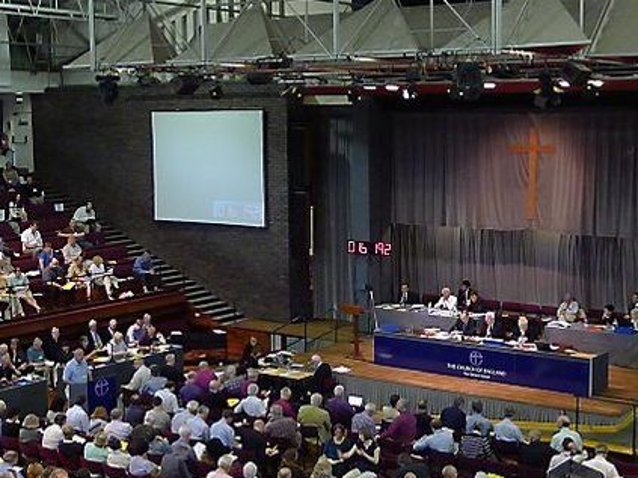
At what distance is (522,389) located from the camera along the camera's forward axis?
15.6m

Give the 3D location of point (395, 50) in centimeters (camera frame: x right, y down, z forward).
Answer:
(95, -232, 1197)

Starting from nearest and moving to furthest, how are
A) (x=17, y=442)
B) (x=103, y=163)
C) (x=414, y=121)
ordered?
(x=17, y=442)
(x=414, y=121)
(x=103, y=163)

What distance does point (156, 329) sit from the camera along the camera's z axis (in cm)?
2071

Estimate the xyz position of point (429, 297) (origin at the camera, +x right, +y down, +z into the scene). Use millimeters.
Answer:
(2431, 1289, 21376)

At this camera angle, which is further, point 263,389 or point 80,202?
point 80,202

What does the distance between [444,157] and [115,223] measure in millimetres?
8975

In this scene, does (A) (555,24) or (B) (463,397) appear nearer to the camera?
(A) (555,24)

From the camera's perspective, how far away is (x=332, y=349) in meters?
19.3

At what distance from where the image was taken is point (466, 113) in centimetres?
1978

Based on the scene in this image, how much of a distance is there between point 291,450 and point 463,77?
5082 millimetres

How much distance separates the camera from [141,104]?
23.9 meters

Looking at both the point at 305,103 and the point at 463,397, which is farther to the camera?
the point at 305,103

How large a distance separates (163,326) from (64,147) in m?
6.87

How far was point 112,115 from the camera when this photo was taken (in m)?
24.6

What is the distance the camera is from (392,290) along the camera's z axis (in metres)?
21.4

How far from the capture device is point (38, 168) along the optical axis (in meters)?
26.6

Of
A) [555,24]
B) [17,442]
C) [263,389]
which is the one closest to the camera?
[555,24]

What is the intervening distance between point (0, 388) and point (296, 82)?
725cm

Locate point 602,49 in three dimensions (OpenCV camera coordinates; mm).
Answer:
(3372, -2259, 11385)

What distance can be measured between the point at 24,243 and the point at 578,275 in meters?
11.5

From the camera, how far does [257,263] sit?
73.1 ft

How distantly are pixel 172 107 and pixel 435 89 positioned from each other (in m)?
7.75
